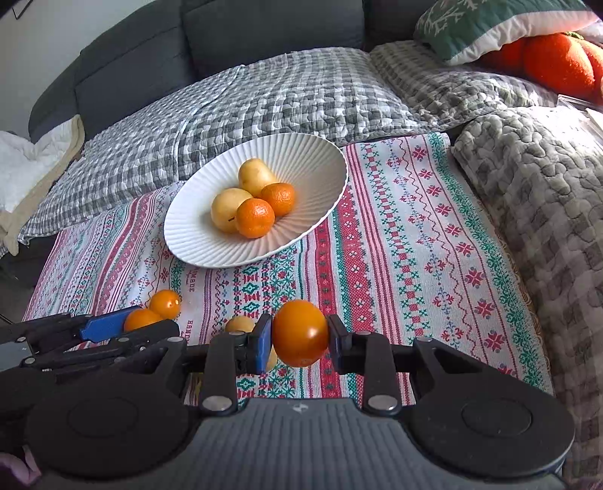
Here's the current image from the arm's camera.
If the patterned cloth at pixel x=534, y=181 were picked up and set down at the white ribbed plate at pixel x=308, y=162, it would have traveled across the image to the left.
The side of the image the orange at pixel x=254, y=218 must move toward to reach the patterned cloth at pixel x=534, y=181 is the right.
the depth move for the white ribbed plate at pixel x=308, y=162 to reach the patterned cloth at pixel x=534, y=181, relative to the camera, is closer
